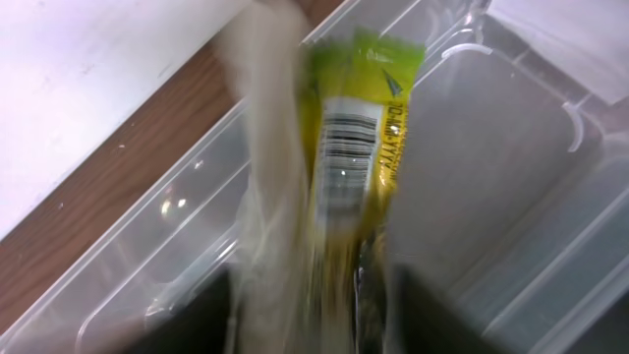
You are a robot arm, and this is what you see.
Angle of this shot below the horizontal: 72 degrees
